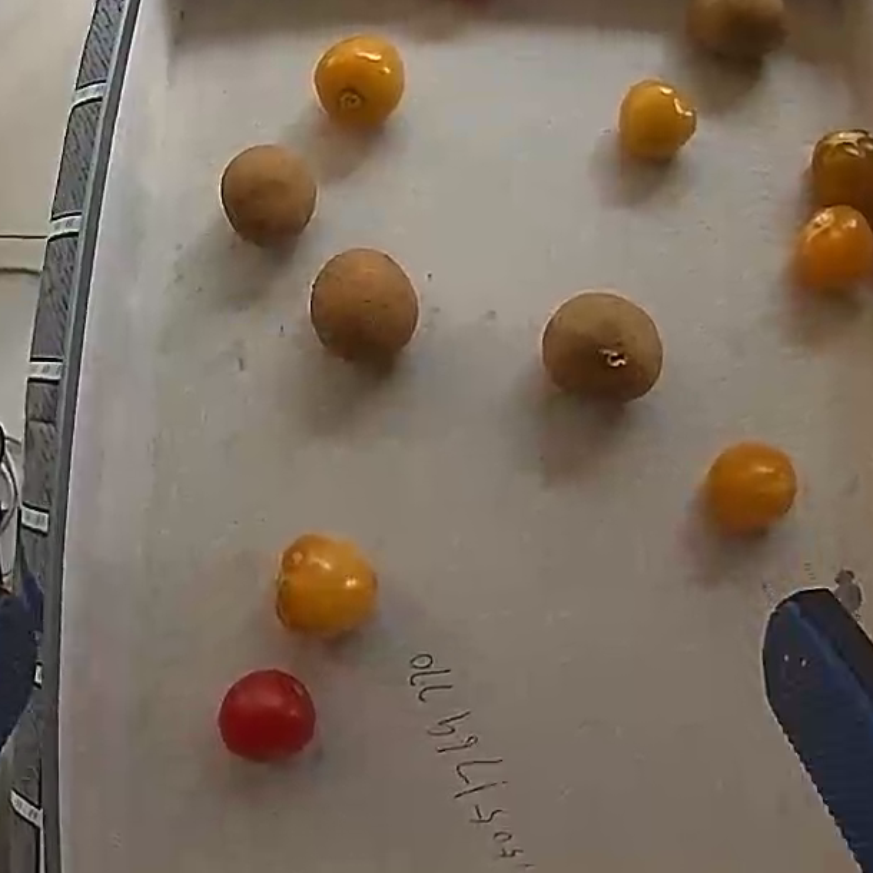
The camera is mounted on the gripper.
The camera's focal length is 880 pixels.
<question>With the shallow beige tray near <558, 657> as the reference, is the yellow tomato near <359, 75> to its left or right in the image?</question>
<answer>left</answer>
<question>Is the yellow tomato near <359, 75> wider than 0.4 in across? True or false?</question>
<answer>true</answer>
<question>Starting from the shallow beige tray near <558, 657>, which way in the image do you go to reach the yellow tomato near <359, 75>: up or down?</question>
<answer>up</answer>
